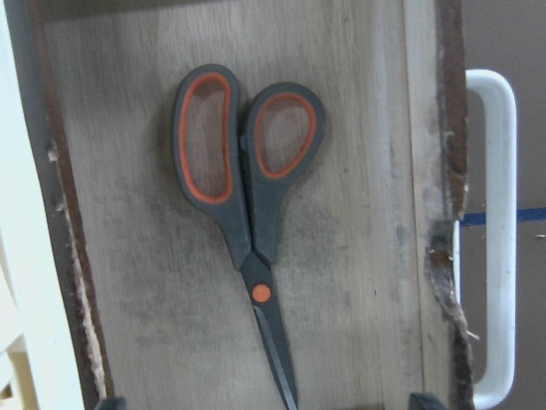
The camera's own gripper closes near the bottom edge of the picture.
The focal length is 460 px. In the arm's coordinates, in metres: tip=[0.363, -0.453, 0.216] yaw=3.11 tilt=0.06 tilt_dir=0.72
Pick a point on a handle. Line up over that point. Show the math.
Handle: at (487, 84)
Going straight down, the gripper lands at: (259, 319)
Gap right in the picture ≈ 0.101 m
Gap up in the picture ≈ 0.117 m
Picture right, in the arm's axes = (cos(yaw), sin(yaw)) = (cos(3.11), sin(3.11)) = (-1.000, 0.032)
Picture up, in the arm's axes = (-sin(yaw), cos(yaw)) = (-0.032, -1.000)
Move = gap right * picture right + gap up * picture up = 0.101 * (-1.000, 0.032) + 0.117 * (-0.032, -1.000) = (-0.105, -0.114) m
Goal = tip + move = (0.363, -0.453) + (-0.105, -0.114) = (0.258, -0.567) m
Length of the move = sqrt((-0.105)^2 + (-0.114)^2) = 0.155 m
Lined up before moving (within 0.02 m)? 0.155 >= 0.02, so no
